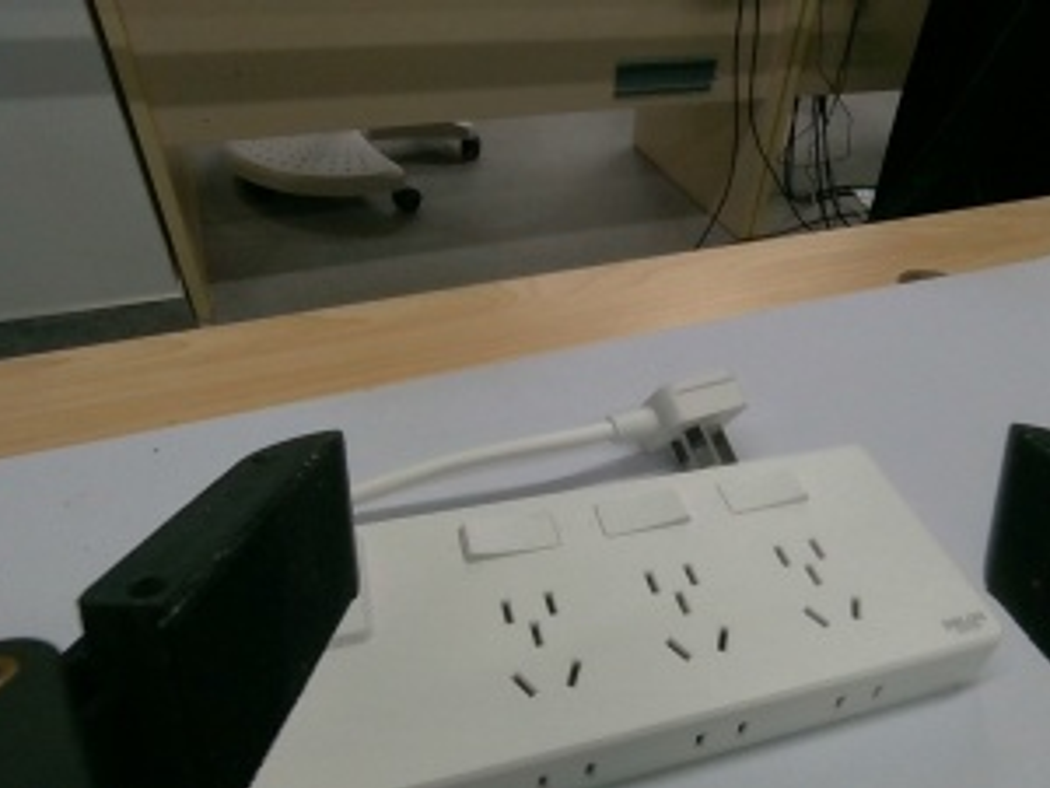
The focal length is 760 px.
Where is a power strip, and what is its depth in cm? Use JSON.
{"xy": [607, 632], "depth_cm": 21.5}
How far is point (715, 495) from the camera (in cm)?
25.8
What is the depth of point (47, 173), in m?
1.169
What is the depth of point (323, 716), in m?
0.190
